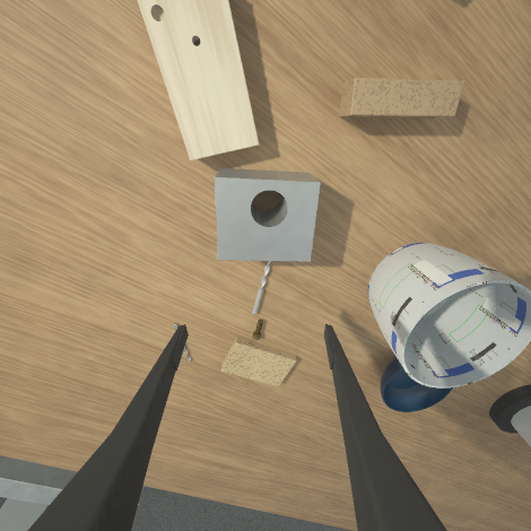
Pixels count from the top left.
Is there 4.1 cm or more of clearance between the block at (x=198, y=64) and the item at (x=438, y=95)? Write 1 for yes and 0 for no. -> 1
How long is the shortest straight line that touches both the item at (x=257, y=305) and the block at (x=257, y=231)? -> around 1.5 cm
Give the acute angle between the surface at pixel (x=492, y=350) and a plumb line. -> around 1 deg
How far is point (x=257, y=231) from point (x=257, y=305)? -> around 10.8 cm
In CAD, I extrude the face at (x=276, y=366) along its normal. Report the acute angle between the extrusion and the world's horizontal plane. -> around 90 deg
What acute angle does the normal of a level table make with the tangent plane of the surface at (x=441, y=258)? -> around 4 deg
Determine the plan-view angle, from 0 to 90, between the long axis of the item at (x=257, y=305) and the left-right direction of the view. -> around 76 deg
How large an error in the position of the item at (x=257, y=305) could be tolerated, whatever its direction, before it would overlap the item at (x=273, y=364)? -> around 4.0 cm
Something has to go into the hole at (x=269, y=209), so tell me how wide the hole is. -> around 2.8 cm
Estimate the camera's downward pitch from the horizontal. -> around 63 deg
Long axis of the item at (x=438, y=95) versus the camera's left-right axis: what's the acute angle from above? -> around 0 deg
